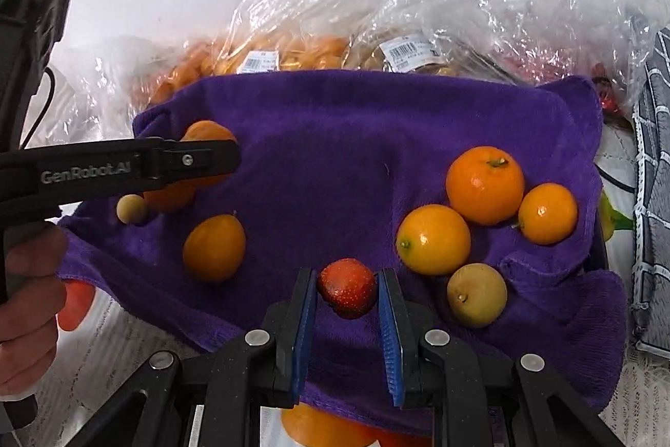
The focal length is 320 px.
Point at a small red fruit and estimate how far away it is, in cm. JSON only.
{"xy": [347, 287], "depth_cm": 11.0}
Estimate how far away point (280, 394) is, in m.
0.064
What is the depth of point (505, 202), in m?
0.142
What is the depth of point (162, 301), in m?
0.121
